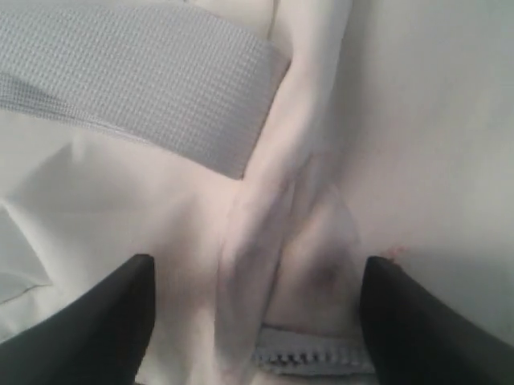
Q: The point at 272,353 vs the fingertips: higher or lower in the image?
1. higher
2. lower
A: 2
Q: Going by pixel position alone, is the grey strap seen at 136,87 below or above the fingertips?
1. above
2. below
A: 1
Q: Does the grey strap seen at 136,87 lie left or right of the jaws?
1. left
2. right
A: 1
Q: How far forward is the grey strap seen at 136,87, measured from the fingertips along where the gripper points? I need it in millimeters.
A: 7 mm
